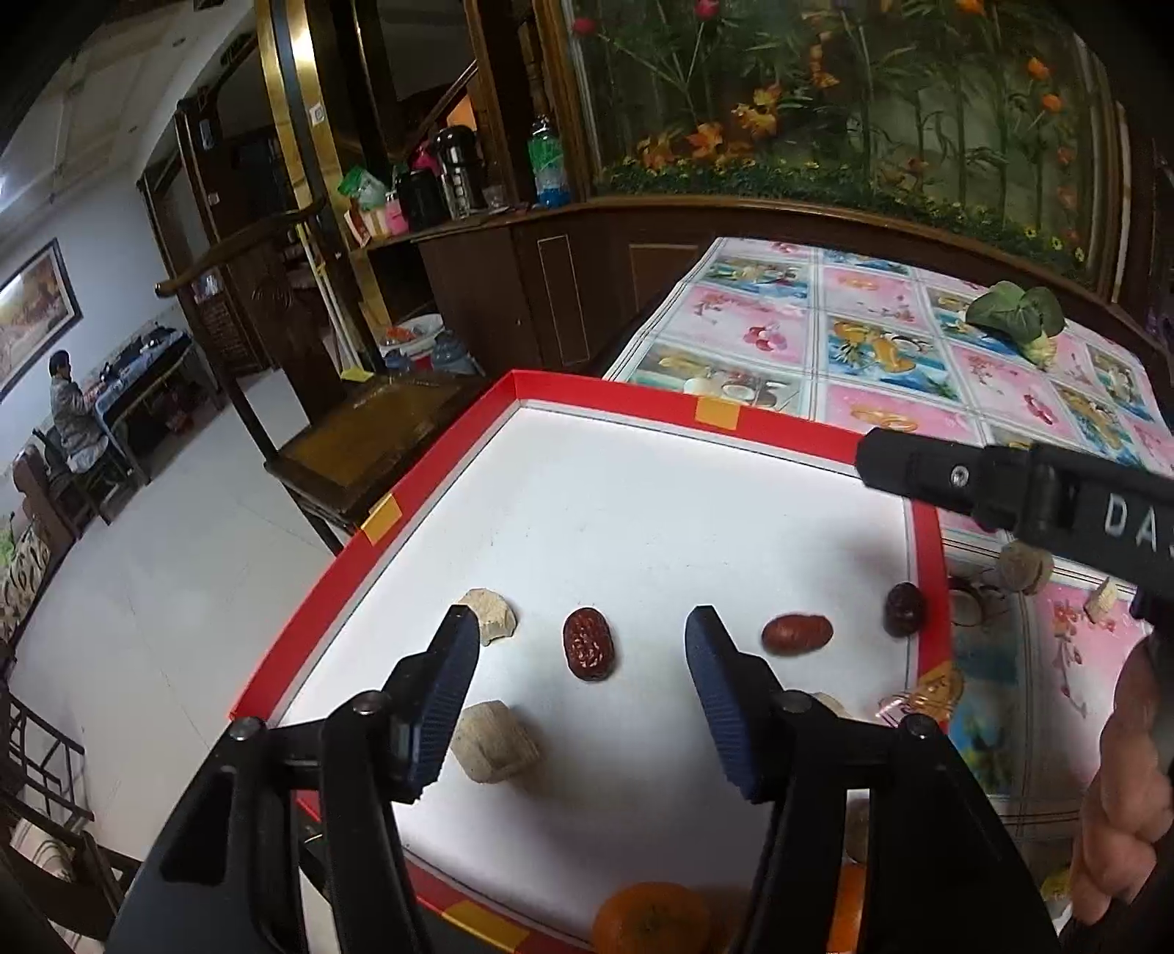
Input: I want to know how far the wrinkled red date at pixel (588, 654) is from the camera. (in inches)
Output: Close to 6.2 in.
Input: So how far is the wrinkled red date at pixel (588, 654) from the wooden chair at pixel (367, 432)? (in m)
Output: The distance is about 0.855 m.
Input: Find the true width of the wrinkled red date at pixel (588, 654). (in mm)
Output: Probably around 19 mm.
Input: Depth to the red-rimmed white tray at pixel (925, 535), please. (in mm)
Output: Maybe 173 mm.
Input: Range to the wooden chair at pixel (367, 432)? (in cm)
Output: Maybe 86.2 cm.
